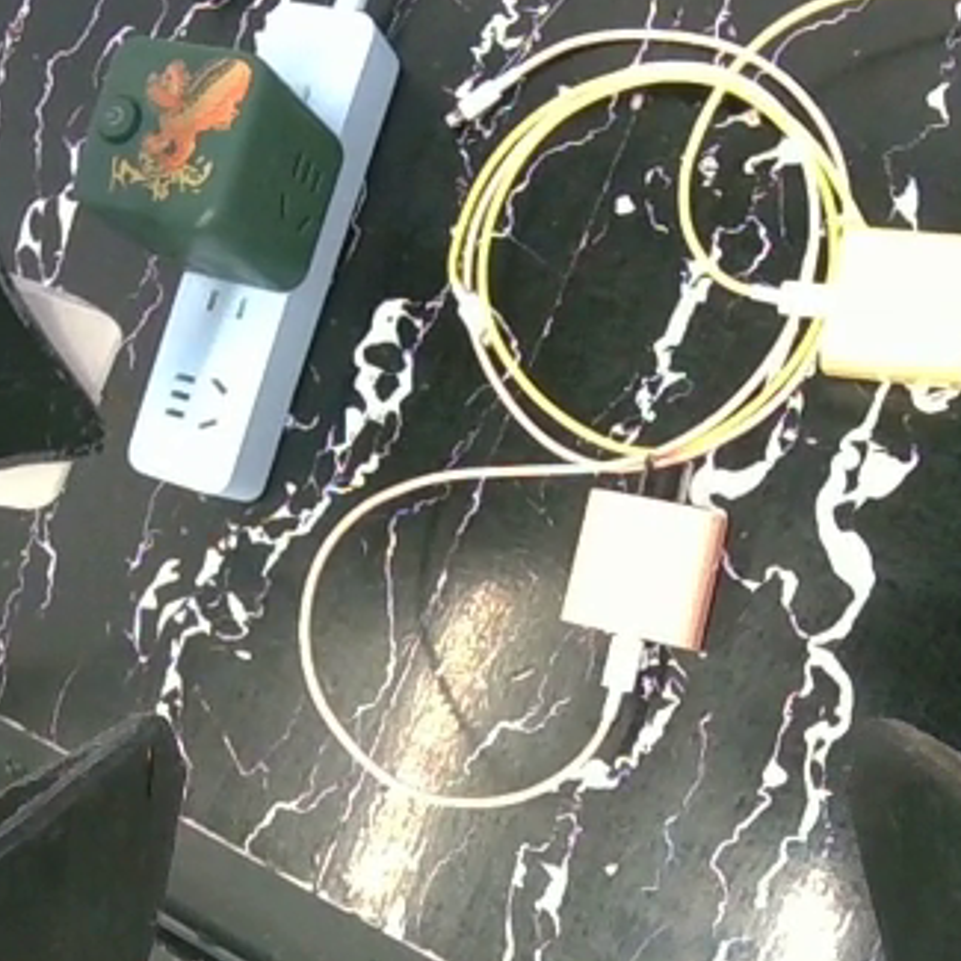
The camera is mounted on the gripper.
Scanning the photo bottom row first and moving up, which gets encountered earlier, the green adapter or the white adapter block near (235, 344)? The white adapter block
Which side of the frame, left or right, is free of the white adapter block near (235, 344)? Right
